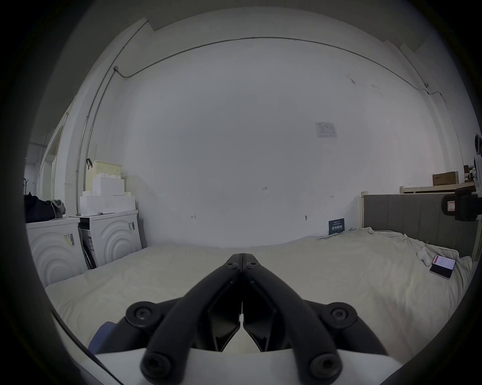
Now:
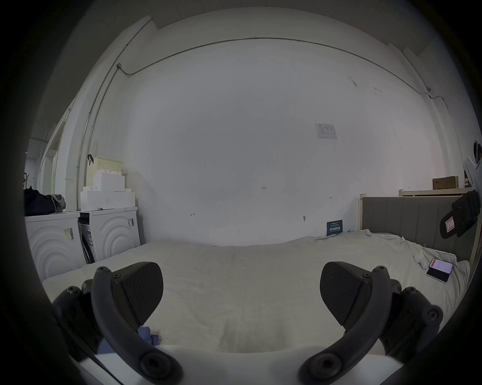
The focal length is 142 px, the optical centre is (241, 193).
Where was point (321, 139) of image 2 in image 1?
[321, 138]
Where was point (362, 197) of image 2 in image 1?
[363, 195]
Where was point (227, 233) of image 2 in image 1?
[228, 235]
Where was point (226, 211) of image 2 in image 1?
[227, 212]
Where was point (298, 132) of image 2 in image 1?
[297, 132]
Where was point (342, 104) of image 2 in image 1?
[341, 102]
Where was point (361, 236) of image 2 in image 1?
[364, 234]
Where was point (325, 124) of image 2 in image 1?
[325, 123]
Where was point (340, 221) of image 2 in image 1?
[342, 219]
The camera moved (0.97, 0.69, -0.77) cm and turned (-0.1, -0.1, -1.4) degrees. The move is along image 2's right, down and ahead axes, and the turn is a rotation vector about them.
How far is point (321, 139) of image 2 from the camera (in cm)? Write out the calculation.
In image 1: (321, 138)
Lens distortion: too large to triangulate
Depth ≈ 114.0 cm
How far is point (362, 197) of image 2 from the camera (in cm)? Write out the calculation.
In image 1: (363, 195)
Lens distortion: too large to triangulate
Depth ≈ 101.1 cm
